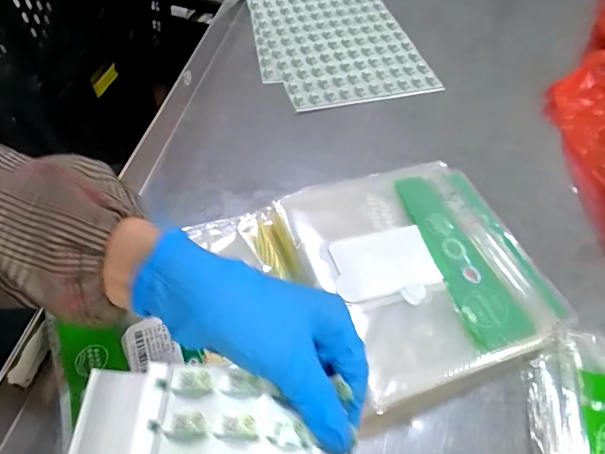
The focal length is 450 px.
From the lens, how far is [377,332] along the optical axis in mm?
362

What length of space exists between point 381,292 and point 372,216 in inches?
3.25

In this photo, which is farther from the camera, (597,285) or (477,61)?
(477,61)

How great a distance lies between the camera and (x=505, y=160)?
1.784 feet

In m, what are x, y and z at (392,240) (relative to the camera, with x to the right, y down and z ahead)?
(0.085, 0.012, 0.420)

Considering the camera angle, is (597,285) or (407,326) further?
(597,285)

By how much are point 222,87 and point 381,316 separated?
1.279ft

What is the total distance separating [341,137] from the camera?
534 mm

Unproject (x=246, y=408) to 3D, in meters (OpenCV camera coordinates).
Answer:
(-0.029, 0.095, 0.234)

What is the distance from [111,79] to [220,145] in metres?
0.686

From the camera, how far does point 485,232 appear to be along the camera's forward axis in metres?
0.458

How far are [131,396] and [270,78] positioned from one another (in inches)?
17.82

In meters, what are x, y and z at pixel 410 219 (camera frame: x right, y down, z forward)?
(0.107, -0.007, 0.440)

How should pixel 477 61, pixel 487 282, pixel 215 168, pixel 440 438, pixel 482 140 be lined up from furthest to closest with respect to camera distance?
pixel 477 61 → pixel 482 140 → pixel 215 168 → pixel 487 282 → pixel 440 438

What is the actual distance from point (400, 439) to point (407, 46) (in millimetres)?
541

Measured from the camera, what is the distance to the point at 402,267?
1.318ft

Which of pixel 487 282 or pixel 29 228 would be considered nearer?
pixel 29 228

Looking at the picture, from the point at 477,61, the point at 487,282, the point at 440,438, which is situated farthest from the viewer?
the point at 477,61

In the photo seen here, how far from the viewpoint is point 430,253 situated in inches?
16.60

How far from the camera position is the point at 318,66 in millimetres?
619

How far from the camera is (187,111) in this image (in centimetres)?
56.6

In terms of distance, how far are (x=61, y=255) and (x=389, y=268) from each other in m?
0.261

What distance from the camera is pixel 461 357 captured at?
1.181 feet
